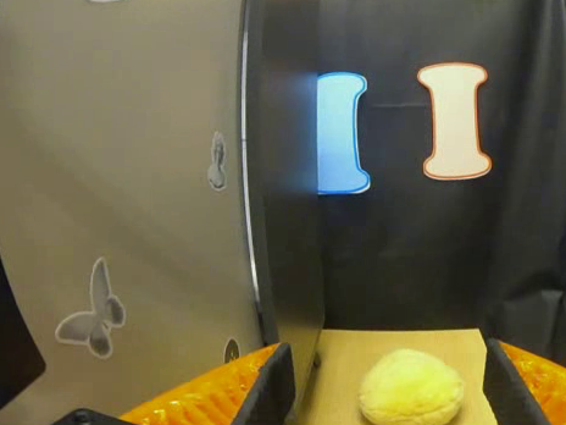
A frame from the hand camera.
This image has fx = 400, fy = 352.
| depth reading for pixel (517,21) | 0.724 meters |
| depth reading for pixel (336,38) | 0.817 meters |
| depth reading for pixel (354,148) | 0.812 meters |
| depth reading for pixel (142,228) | 0.214 meters |
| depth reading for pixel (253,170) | 0.353 meters |
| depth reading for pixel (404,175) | 0.840 meters |
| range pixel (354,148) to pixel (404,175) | 0.139 meters |
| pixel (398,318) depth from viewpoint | 0.900 meters |
